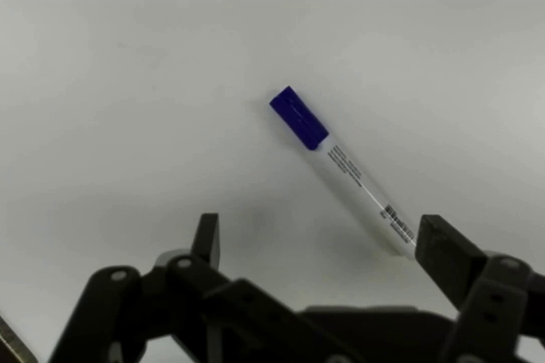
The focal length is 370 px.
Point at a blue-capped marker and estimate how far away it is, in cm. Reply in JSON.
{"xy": [356, 189], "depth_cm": 23.3}
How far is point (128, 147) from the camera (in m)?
0.236
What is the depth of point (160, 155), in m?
0.236
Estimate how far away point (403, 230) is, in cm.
23.6
